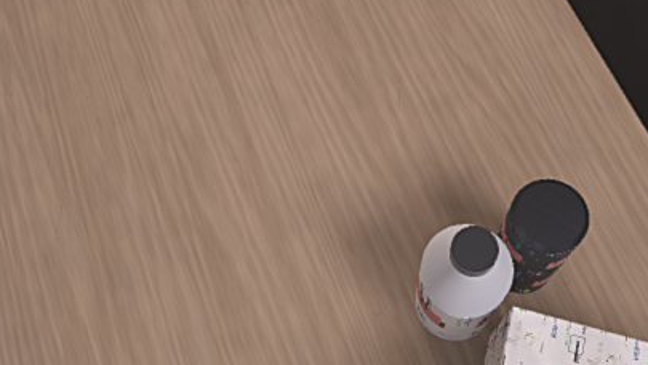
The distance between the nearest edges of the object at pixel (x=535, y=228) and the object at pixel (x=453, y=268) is 0.6 cm.
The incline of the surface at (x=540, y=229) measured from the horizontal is 0°.
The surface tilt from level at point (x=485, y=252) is 0°.
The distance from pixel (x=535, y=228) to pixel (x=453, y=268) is 6.4 cm.
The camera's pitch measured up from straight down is 21°.
